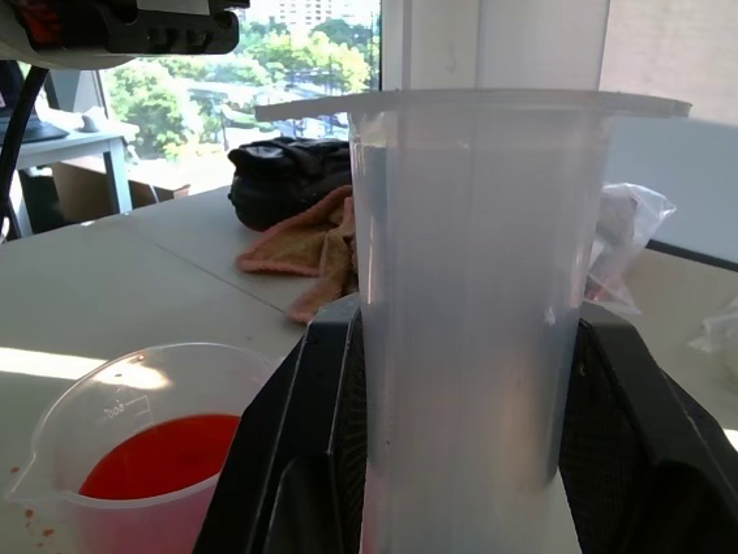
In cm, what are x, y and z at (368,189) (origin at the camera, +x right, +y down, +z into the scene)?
(0.0, -1.2, 7.4)

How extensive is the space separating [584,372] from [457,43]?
0.049 metres

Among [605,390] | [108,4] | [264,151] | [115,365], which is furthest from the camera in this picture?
[264,151]

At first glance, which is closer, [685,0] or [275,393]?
[275,393]

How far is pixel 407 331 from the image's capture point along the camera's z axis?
7.6 cm

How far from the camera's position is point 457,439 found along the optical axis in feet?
0.259

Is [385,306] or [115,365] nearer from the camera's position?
[385,306]

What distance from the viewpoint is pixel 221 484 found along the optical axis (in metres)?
0.060

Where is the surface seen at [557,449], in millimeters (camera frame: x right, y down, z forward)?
(30, 28, 81)

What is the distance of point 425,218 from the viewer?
7.0 cm

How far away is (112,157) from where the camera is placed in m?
0.944

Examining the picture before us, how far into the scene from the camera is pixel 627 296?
1.605ft

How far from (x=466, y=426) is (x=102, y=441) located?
0.702 ft

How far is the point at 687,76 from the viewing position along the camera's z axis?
68.4 cm

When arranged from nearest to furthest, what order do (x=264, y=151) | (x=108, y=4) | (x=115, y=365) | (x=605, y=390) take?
1. (x=605, y=390)
2. (x=108, y=4)
3. (x=115, y=365)
4. (x=264, y=151)

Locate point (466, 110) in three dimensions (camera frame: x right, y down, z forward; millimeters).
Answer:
(12, -21, 65)

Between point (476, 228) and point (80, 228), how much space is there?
71.5 centimetres

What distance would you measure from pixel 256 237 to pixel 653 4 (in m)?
0.609

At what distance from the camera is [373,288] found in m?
0.078

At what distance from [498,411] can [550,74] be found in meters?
0.048

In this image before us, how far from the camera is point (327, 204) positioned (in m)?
0.604

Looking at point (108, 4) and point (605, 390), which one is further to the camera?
point (108, 4)

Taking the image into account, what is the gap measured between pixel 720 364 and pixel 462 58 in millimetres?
436
